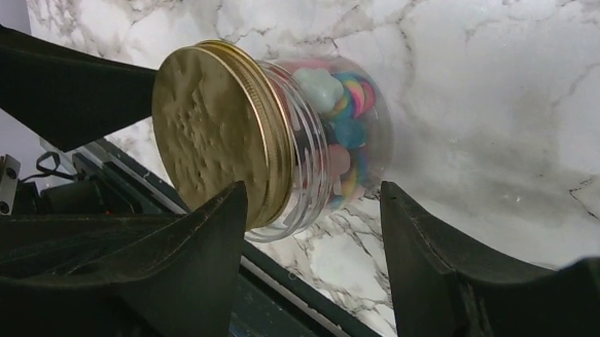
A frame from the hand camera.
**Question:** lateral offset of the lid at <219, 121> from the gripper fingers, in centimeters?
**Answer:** Left 3.7 centimeters

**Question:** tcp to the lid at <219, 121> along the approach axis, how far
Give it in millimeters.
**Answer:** 27 millimeters

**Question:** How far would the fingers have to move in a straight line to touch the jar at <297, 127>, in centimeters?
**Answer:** 2.5 centimeters

